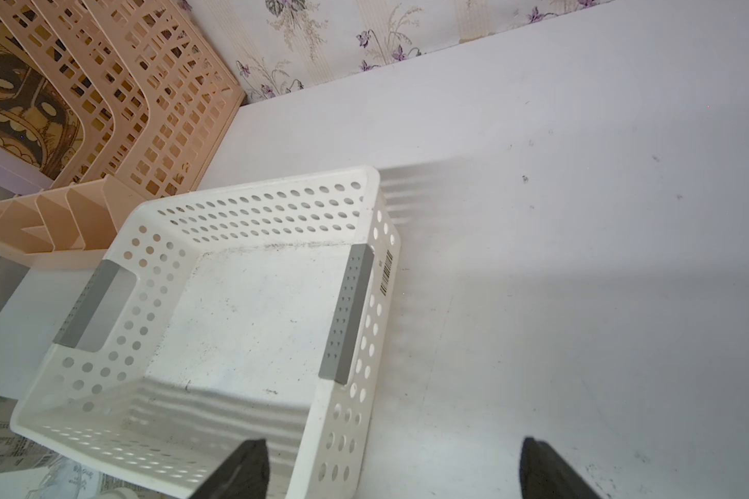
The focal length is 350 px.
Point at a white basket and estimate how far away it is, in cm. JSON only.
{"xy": [231, 329], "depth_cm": 34.7}
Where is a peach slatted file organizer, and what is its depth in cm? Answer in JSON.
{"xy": [52, 228], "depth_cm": 48.4}
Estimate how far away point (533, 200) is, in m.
0.288
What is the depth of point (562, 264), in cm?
25.3
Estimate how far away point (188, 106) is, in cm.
50.7
